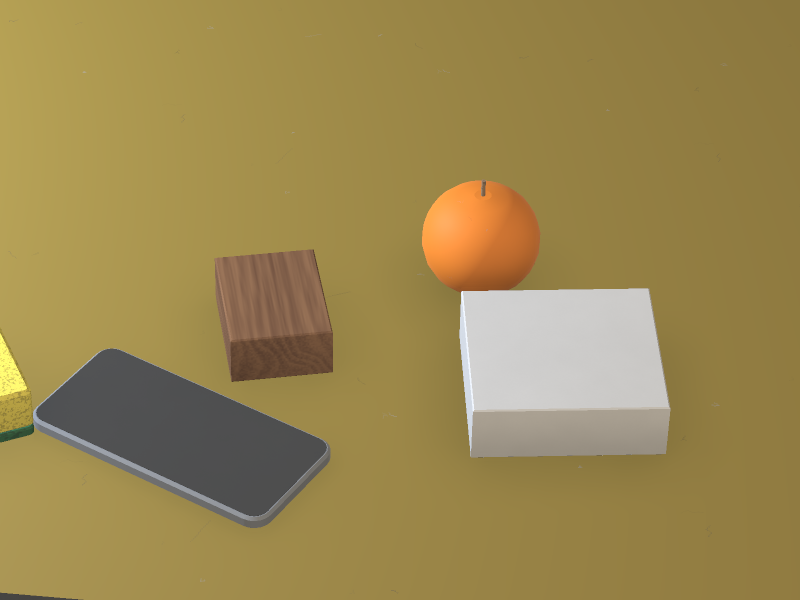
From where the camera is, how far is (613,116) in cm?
180.1

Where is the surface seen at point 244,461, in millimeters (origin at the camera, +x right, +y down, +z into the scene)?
(-83, 86, 1537)

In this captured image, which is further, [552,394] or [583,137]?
[583,137]

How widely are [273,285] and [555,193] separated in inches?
8.33

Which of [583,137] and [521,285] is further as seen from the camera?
[583,137]

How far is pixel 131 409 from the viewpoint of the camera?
156.8cm

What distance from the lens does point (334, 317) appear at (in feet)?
5.39

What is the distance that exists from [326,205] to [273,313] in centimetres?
14.4

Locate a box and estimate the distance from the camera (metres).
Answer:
(563, 373), 1.557 metres

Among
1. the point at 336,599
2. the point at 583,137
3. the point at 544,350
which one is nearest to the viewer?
the point at 336,599

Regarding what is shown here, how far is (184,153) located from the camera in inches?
69.41

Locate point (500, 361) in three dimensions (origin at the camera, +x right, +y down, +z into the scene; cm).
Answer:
(5.4, 3.3, 156.4)

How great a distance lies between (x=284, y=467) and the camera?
60.39 inches

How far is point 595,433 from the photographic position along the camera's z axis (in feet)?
5.07

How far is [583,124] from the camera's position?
1794 mm

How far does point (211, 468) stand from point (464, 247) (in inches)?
7.93

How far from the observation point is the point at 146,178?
5.718ft

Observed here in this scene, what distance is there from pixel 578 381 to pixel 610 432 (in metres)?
0.03
